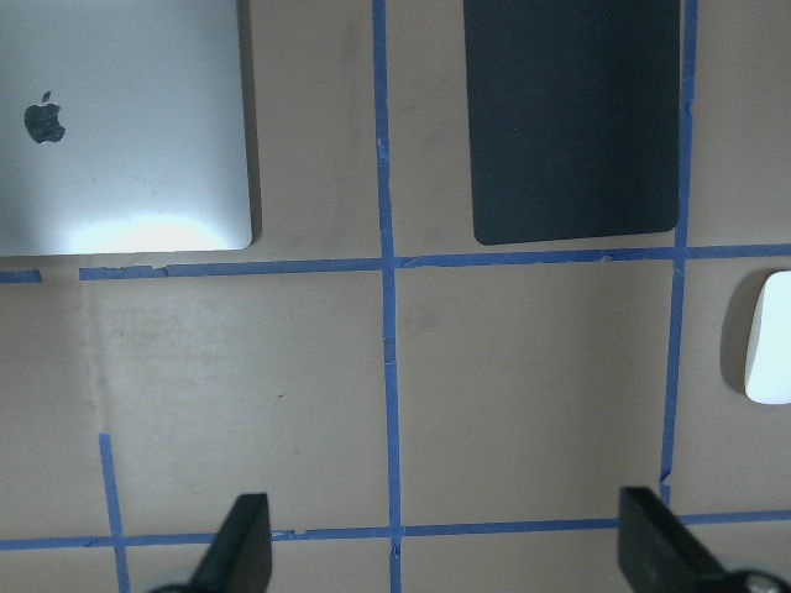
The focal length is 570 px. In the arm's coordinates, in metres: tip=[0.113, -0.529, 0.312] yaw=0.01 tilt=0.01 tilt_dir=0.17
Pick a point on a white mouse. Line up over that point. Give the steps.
White mouse: at (768, 373)
Spot straight below the gripper: (410, 324)
Error right in the picture ≈ 0.299 m
Error up in the picture ≈ -0.050 m
Picture right, in the arm's axes = (cos(yaw), sin(yaw)) = (cos(0.01), sin(0.01)) = (1.000, 0.010)
Picture up, in the arm's axes = (-sin(yaw), cos(yaw)) = (-0.010, 1.000)
Move = error right × picture right + error up × picture up = 0.299 × (1.000, 0.010) + (-0.050) × (-0.010, 1.000) = (0.299, -0.047) m
Target = tip + move = (0.113, -0.529) + (0.299, -0.047) = (0.412, -0.576) m
Length of the move = √(0.299² + (-0.047)²) = 0.303 m
Lined up already (within 0.02 m)? 0.303 ≥ 0.02, so no
